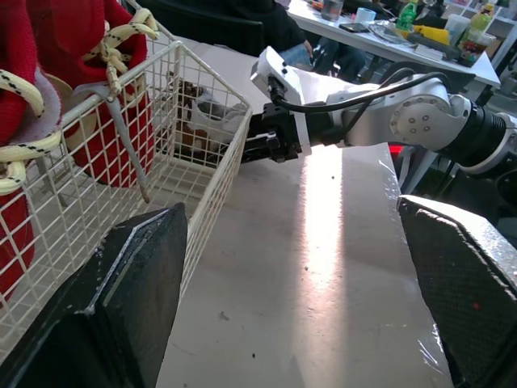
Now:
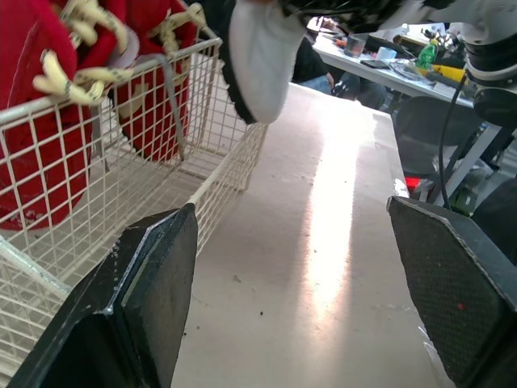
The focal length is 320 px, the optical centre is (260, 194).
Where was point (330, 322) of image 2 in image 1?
[328, 354]
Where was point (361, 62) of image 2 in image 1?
[339, 26]
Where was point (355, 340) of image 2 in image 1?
[355, 373]
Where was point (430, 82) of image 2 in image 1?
[411, 44]
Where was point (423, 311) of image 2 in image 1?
on the gripper
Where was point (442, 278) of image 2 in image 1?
on the gripper
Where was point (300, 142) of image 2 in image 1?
hidden
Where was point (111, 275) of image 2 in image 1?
on the gripper
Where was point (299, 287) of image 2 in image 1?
[292, 316]
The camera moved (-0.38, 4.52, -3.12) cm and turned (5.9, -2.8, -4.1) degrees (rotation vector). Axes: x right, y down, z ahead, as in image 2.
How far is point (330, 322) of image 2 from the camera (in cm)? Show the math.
In image 1: (328, 354)
Lens distortion: small
Corrected for the turn = (328, 354) rotated by (-5.9, 2.8, 4.1) degrees = (335, 405)
Parallax in y = 405 − 322 = 83 px
Pixels from centre = 405 − 194 = 211 px
Depth = (focal length × move down − pixels from centre × move ahead) ÷ parallax = (320 × 4.52 − 211 × (-3.12)) ÷ 83 = (1446.4 − (-658.32)) ÷ 83 = 2104.72 ÷ 83 = 25.4 cm
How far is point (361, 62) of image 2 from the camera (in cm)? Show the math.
In image 1: (339, 26)
Lens distortion: small
Corrected for the turn = (339, 26) rotated by (-5.9, 2.8, 4.1) degrees = (362, 70)
Parallax in y = 70 − 62 = 8 px, too small to triangulate
Depth by eye ≈ 130.5 cm
